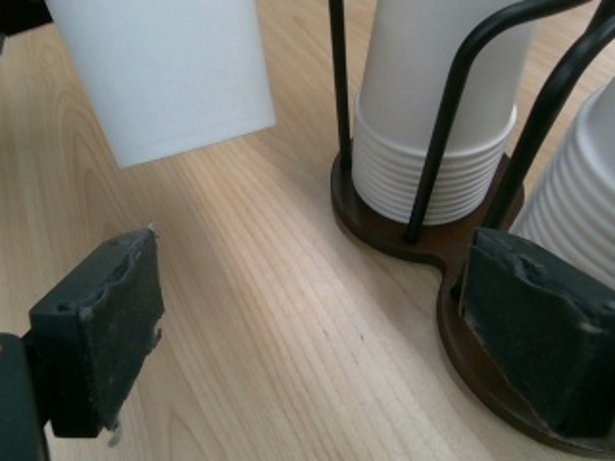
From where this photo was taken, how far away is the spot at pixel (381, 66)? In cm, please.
17.9
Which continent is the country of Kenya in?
Africa
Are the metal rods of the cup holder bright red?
No, they are black.
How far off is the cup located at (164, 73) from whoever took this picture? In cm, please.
10.7
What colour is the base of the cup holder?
The base of the cup holder is dark brown.
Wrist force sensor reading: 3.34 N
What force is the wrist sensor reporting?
The wrist sensor is reporting 3.34 N.
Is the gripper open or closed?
It is open.
